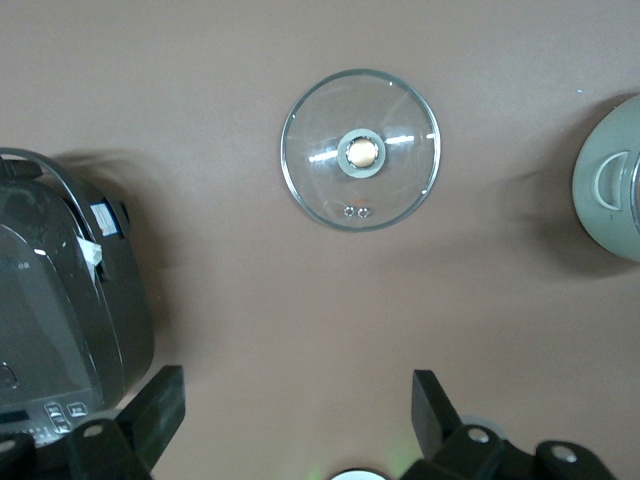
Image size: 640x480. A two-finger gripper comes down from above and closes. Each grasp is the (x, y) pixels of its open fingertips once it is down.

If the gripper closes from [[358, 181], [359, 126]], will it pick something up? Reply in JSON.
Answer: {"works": true}

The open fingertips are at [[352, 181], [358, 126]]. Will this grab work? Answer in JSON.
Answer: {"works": true}

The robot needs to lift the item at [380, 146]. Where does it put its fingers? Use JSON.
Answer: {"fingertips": [[346, 127], [374, 181]]}

